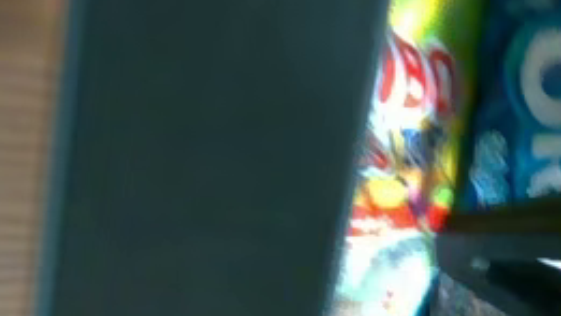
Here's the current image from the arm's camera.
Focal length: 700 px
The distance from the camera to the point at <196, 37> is 0.13 m.
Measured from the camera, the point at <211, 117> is 0.12 m away.
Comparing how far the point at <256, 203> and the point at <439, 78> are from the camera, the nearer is the point at <256, 203>.
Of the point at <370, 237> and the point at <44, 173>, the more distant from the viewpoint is the point at <370, 237>.
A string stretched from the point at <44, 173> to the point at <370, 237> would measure 0.10 m.
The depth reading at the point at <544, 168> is 0.25 m.
